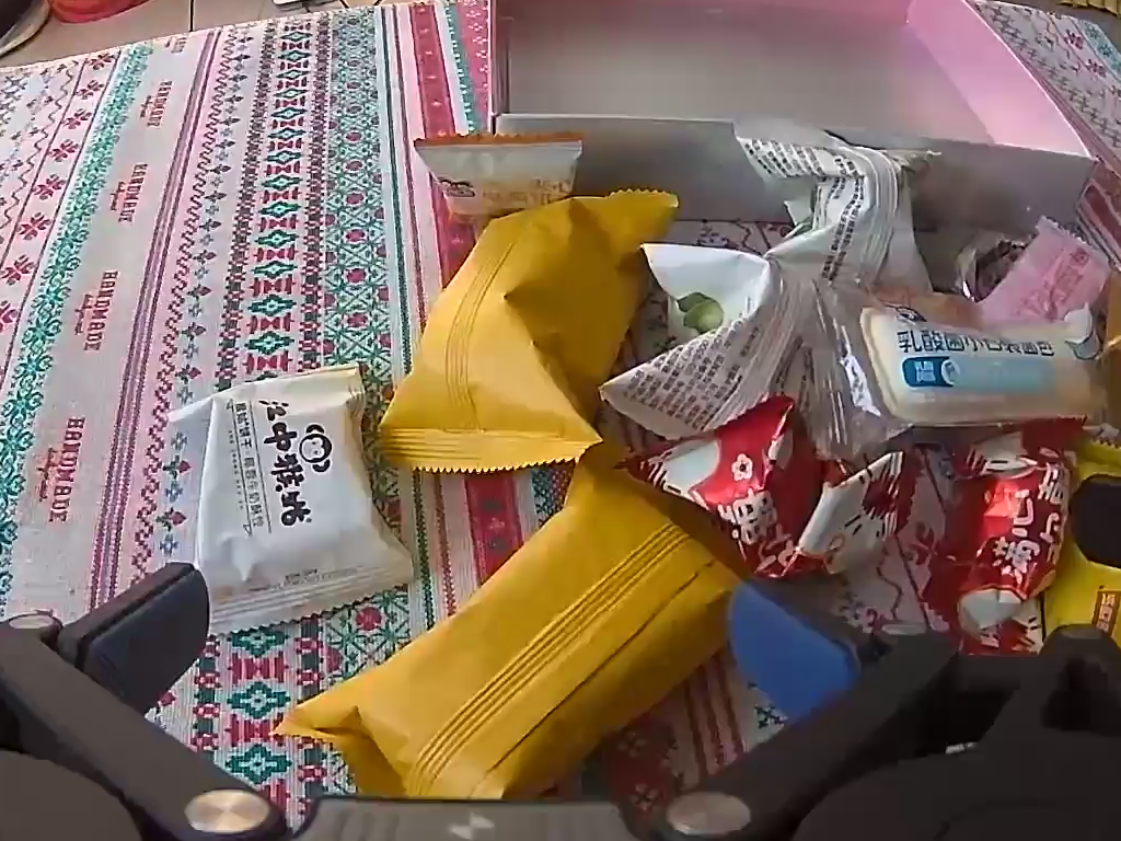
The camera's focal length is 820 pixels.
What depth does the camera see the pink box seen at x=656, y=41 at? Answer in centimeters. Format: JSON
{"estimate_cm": 38}

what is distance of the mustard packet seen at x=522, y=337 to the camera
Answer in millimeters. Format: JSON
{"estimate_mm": 211}

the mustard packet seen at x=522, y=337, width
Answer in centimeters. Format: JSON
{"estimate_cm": 5}

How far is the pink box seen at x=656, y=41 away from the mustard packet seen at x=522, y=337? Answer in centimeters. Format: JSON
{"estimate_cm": 25}

